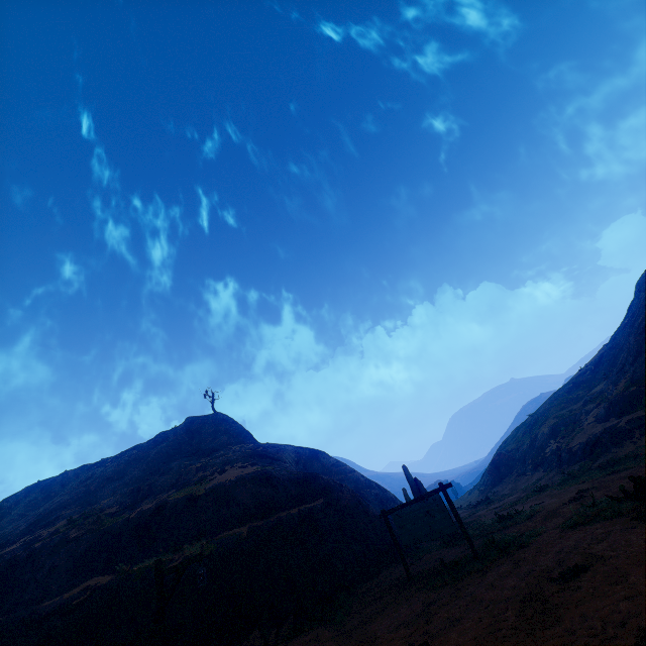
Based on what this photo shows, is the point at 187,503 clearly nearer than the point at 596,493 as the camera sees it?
No

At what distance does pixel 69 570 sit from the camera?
1579 centimetres

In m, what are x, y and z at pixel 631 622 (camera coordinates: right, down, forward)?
(3.72, 3.61, 3.90)

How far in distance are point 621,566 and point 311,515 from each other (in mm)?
12650

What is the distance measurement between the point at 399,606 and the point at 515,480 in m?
29.9

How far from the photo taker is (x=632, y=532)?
22.3 ft

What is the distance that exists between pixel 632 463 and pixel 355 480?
27.0 metres

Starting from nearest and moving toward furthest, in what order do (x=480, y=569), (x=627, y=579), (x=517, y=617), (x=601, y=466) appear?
(x=627, y=579) → (x=517, y=617) → (x=480, y=569) → (x=601, y=466)

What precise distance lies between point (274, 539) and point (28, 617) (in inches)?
347

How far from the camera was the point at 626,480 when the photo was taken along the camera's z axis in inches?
476

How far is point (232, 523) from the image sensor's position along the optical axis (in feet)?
51.6

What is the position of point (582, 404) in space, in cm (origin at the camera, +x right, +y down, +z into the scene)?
(2539, 794, 3155)

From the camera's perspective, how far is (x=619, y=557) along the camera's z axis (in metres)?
5.84

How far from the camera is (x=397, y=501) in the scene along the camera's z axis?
1375 inches

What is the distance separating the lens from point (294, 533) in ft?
46.3

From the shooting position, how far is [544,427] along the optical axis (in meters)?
34.0

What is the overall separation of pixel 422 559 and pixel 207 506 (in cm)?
1083

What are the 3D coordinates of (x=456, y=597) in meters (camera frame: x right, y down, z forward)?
(3.12, 6.40, 7.54)

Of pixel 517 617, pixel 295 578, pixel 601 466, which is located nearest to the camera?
pixel 517 617

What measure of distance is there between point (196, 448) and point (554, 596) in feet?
121

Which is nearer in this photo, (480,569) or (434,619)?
(434,619)

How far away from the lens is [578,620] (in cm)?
448

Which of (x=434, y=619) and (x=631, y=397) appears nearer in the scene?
(x=434, y=619)
